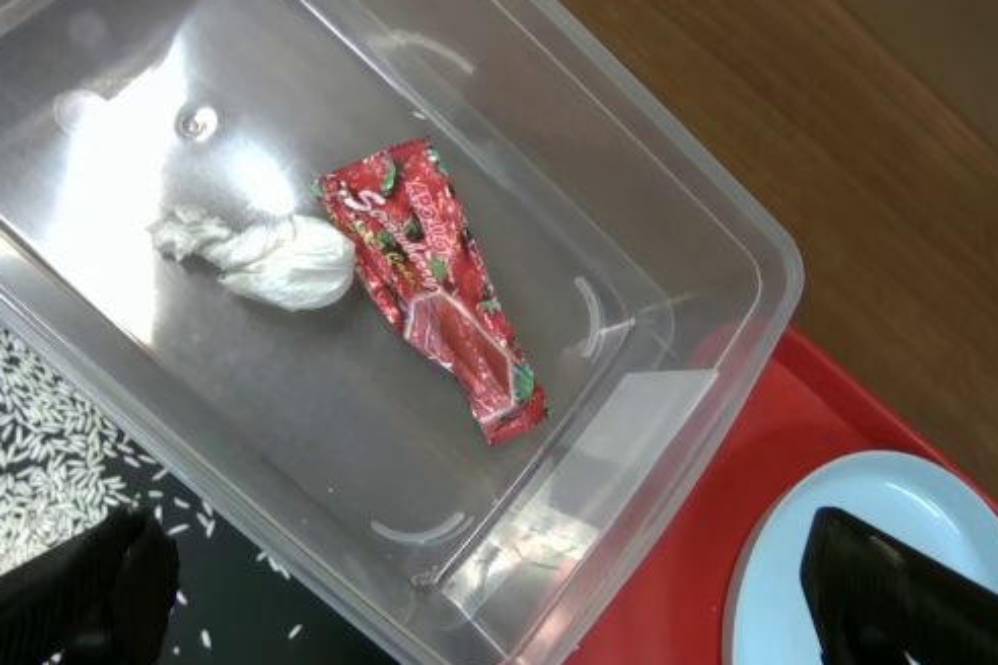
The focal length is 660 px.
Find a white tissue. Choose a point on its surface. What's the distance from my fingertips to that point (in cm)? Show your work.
Where the fingertips would meet: pixel (484, 543), depth ~ 9.5 cm
White tissue: pixel (282, 260), depth ~ 24.5 cm
Forward = object depth - fingertip depth = 24.5 - 9.5 = 15.0 cm
Right of the fingertips ~ -7.6 cm
Down from the fingertips ~ -5.2 cm
Total distance = sqrt(forward**2 + right**2 + down**2) = sqrt(15.0**2 + (-7.6)**2 + (-5.2)**2) = 17.6 cm
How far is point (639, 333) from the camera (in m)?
0.32
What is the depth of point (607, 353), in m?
0.31
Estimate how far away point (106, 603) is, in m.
0.08
